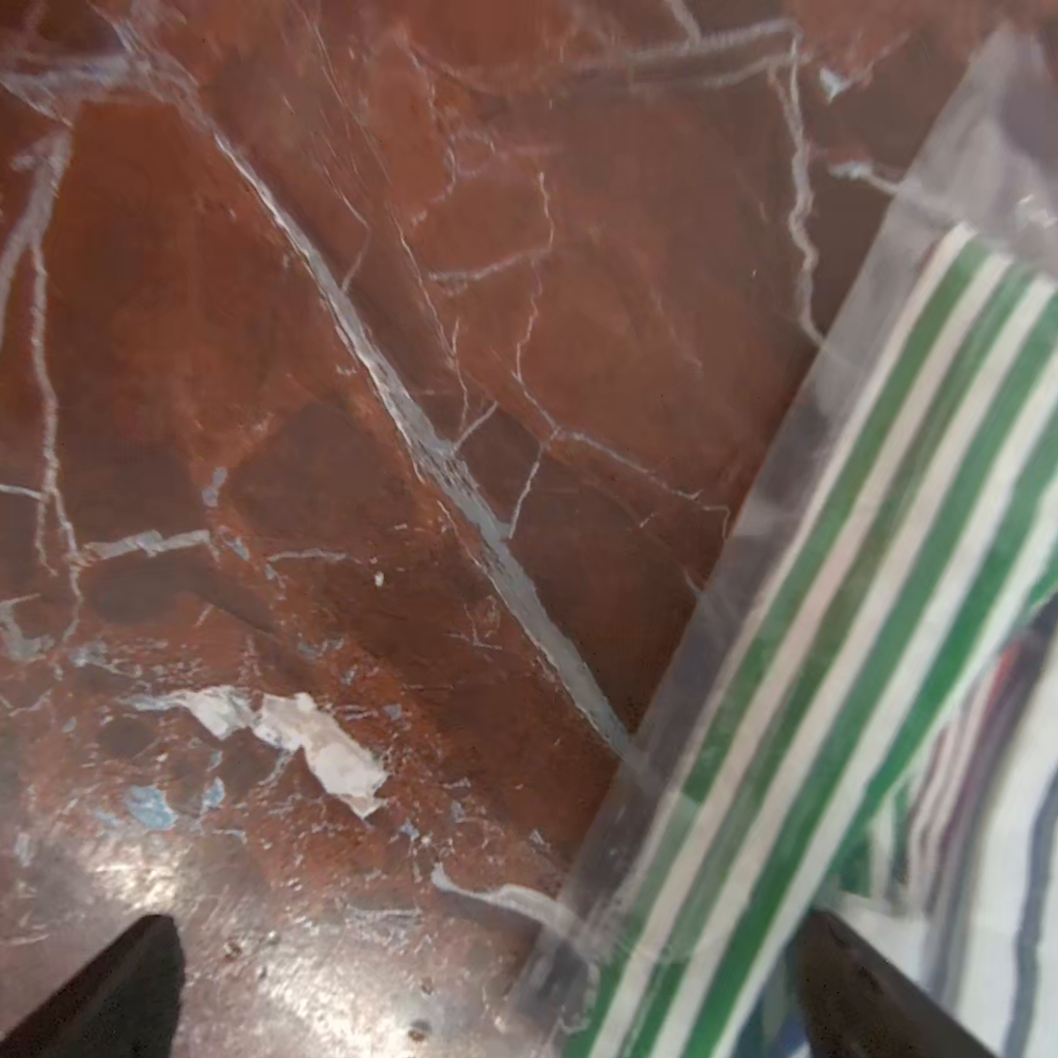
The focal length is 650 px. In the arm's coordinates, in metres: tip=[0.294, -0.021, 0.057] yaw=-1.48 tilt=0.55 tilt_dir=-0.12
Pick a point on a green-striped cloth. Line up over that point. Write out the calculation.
Green-striped cloth: pixel (867, 624)
Going straight down, the gripper lands at: (455, 842)
Gap right in the picture ≈ 0.091 m
Gap up in the picture ≈ 0.044 m
Picture right, in the arm's axes = (cos(yaw), sin(yaw)) = (cos(-1.48), sin(-1.48)) = (0.091, -0.996)
Picture up, in the arm's axes = (-sin(yaw), cos(yaw)) = (0.996, 0.091)
Move = gap right × picture right + gap up × picture up = 0.091 × (0.091, -0.996) + 0.044 × (0.996, 0.091) = (0.052, -0.087) m
New position = tip + move = (0.294, -0.021) + (0.052, -0.087) = (0.346, -0.108) m
Distance to move = √(0.052² + (-0.087)²) = 0.101 m
Lined up already (within 0.02 m)? 0.101 ≥ 0.02, so no
